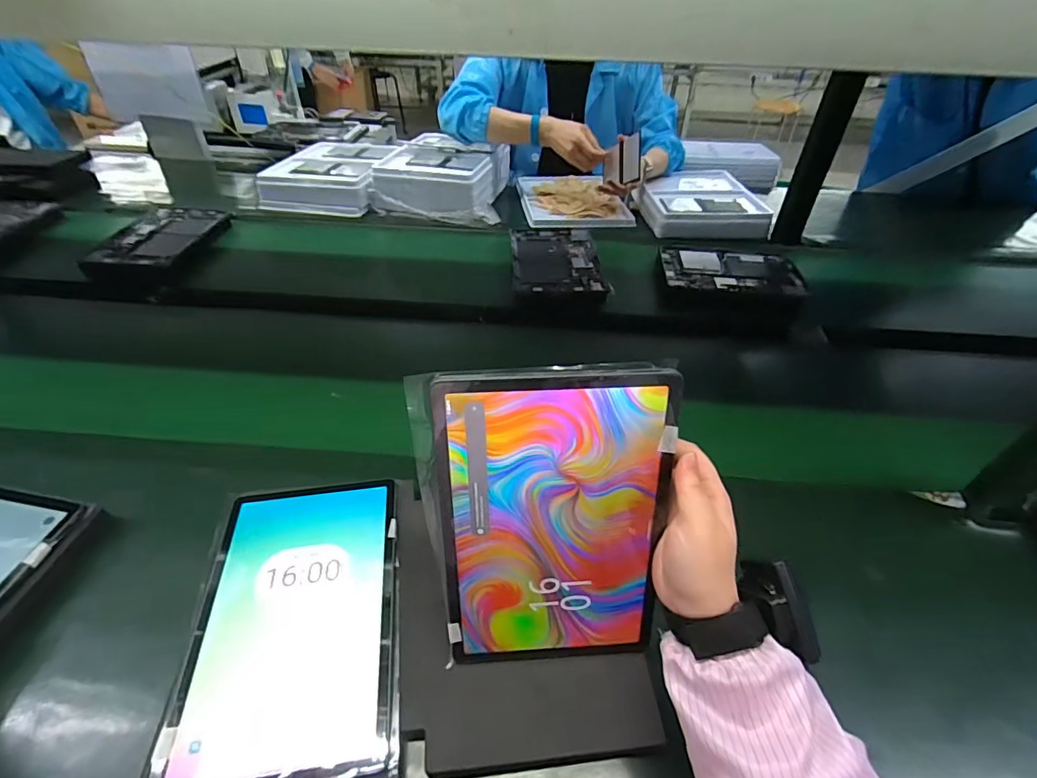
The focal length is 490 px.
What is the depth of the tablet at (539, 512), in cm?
36.9
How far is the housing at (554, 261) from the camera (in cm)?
95.2
